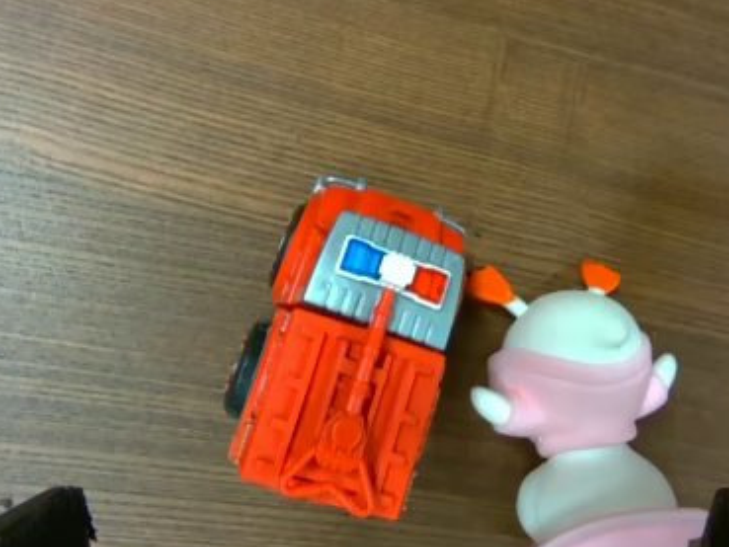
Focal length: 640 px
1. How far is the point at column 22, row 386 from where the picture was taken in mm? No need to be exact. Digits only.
219
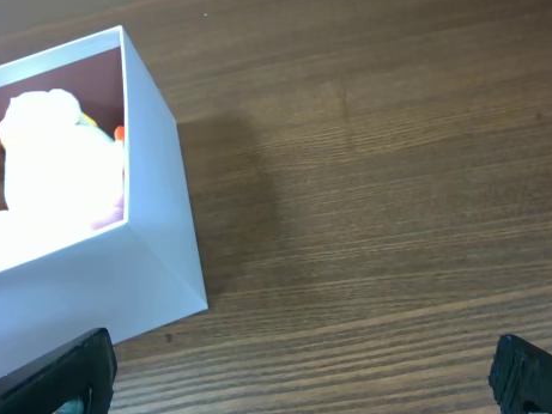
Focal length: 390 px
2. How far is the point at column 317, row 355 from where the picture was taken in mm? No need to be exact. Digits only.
204
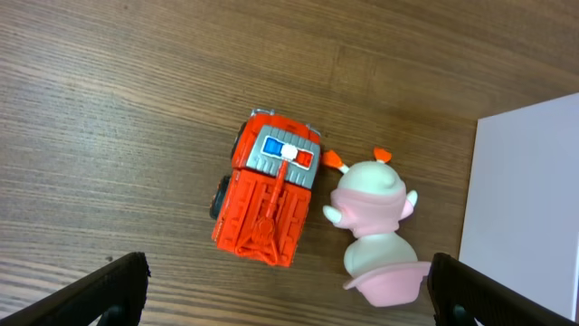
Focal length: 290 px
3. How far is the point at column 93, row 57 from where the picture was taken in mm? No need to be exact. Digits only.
218
